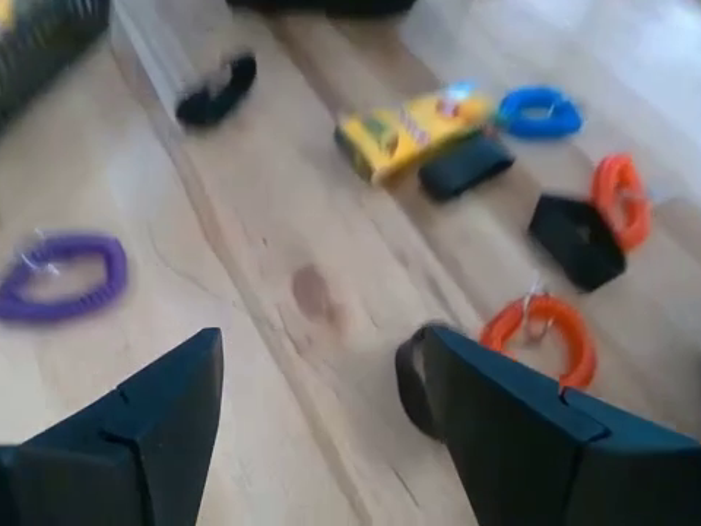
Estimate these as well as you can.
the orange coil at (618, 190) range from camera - 26.3 cm
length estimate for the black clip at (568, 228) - 5.2 cm
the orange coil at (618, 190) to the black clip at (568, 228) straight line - 6.2 cm
